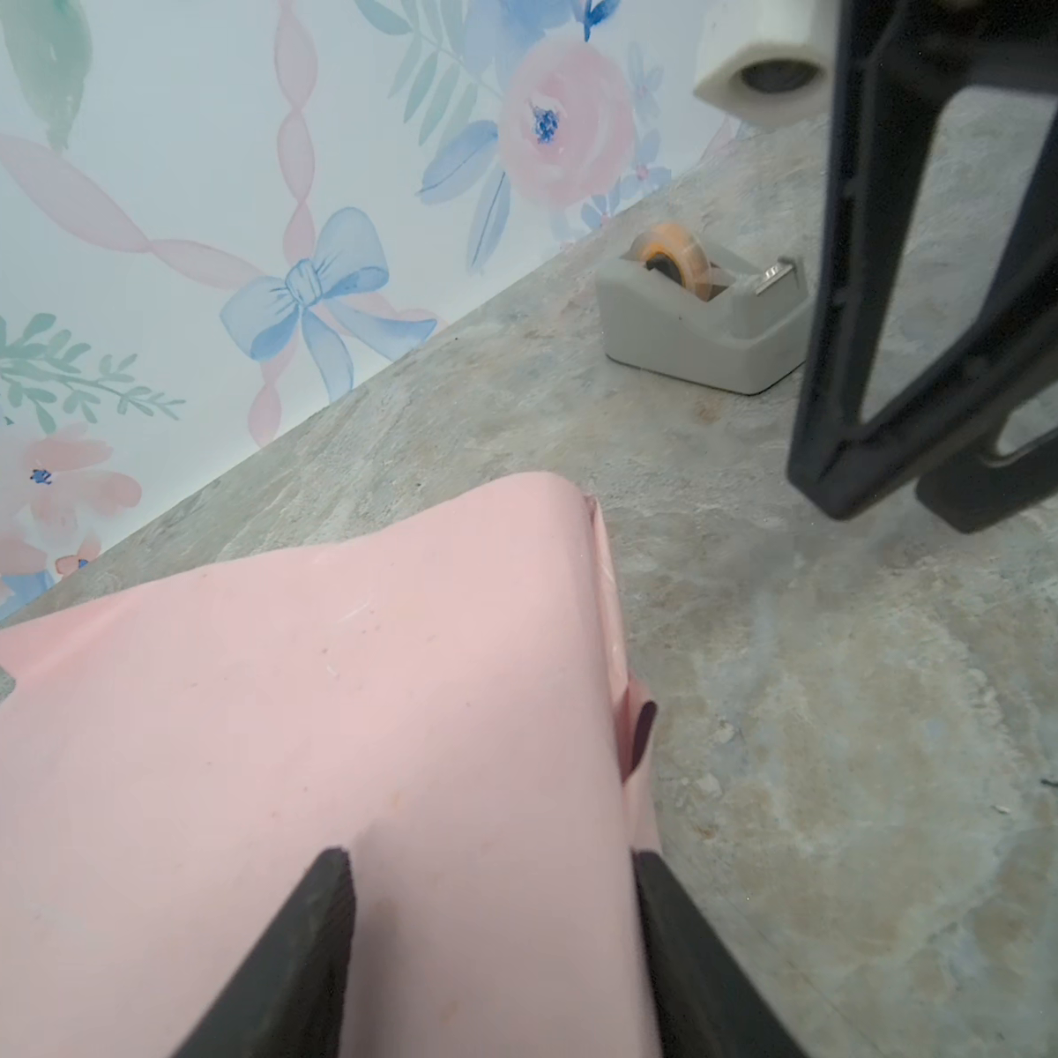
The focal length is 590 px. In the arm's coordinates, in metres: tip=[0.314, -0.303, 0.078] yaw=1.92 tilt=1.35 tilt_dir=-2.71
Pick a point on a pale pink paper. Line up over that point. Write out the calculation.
Pale pink paper: at (383, 696)
Spot straight below the gripper: (491, 885)
Error right in the image: about -0.025 m
Error up in the image: about 0.041 m
Image right, in the arm's axes = (cos(yaw), sin(yaw)) = (cos(1.92), sin(1.92)) = (-0.342, 0.940)
Image up, in the arm's axes = (-sin(yaw), cos(yaw)) = (-0.940, -0.342)
Move = error right * image right + error up * image up = -0.025 * (-0.342, 0.940) + 0.041 * (-0.940, -0.342) = (-0.030, -0.038) m
Goal = tip + move = (0.314, -0.303) + (-0.030, -0.038) = (0.284, -0.341) m
Length of the move = sqrt((-0.030)^2 + (-0.038)^2) = 0.048 m
Lined up before the move (within 0.02 m)? 0.048 >= 0.02, so no
